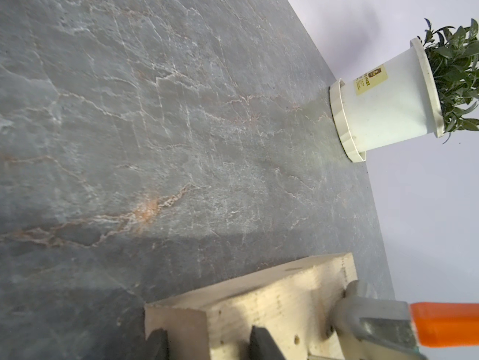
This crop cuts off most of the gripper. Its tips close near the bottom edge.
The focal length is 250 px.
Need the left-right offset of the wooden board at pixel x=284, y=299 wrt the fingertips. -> Right by 4.0 cm
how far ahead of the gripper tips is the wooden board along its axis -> 2.6 cm
